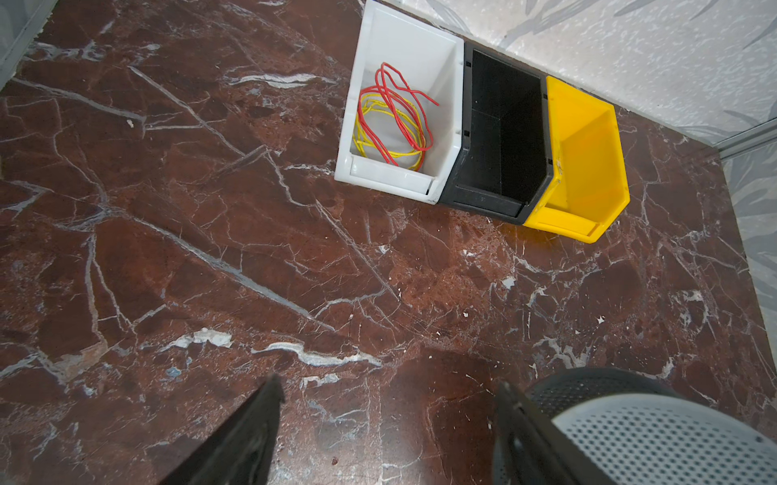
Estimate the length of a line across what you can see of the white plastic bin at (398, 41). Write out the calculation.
Actual size ≈ 18.7 cm
Edges: (390, 192), (423, 23)
Size in pixels = √((423 − 390)² + (192 − 23)²) = 172 px
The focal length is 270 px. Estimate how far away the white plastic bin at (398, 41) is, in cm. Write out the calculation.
Depth = focal length × actual size ÷ size in pixels = 270 × 18.7 ÷ 172 = 29.4 cm
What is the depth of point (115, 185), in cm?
25.5
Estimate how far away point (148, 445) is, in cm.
21.8
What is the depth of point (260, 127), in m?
0.308
